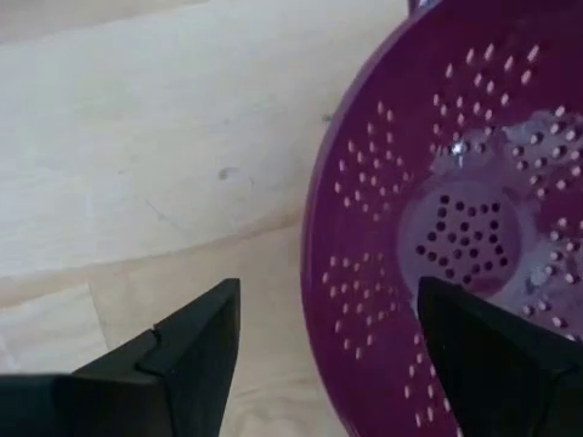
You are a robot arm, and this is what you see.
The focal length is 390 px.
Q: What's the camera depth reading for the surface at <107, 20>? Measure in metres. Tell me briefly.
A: 0.147m from the camera.
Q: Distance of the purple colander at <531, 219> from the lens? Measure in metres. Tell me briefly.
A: 0.152m, roughly.
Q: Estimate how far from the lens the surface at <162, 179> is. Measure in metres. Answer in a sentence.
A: That's 0.151m.
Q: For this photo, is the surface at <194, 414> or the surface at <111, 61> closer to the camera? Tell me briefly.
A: The surface at <194, 414>.
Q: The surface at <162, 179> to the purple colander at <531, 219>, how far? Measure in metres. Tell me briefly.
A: Approximately 0.144m.
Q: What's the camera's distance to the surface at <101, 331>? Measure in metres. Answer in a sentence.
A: The surface at <101, 331> sits about 0.149m away.
